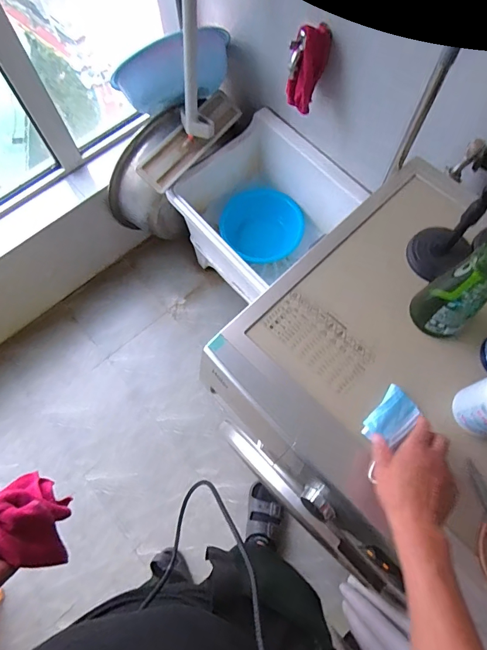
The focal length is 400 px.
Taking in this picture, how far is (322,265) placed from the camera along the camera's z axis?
714mm

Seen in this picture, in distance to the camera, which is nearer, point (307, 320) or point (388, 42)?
point (307, 320)

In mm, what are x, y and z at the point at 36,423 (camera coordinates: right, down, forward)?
(-732, 347, 1423)

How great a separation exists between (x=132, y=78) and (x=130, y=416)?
1058mm

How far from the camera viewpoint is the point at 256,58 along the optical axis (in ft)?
3.95

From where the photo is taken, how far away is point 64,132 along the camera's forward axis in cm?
125.7

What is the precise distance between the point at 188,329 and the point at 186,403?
30.0 centimetres

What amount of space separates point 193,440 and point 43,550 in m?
0.86

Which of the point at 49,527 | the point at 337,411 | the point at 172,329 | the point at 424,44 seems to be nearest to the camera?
the point at 49,527

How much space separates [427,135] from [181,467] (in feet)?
3.91

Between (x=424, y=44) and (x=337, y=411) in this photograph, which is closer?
(x=337, y=411)

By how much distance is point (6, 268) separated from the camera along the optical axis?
1332mm

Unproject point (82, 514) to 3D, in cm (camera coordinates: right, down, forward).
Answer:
(-52.9, 62.1, 131.9)

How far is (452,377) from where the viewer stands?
649 mm

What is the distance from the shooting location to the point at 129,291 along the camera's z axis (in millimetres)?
1612

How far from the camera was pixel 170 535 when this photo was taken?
128.7 centimetres

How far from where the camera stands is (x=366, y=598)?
40.72 inches

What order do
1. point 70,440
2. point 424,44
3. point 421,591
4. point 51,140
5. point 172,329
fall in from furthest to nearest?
point 172,329
point 70,440
point 51,140
point 424,44
point 421,591

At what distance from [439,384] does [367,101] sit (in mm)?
749

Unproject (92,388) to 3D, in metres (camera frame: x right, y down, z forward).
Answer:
(-0.550, 0.231, 1.461)

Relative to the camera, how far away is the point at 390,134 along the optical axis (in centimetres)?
105.1

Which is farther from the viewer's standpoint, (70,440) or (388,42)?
(70,440)

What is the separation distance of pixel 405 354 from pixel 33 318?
138.0 centimetres
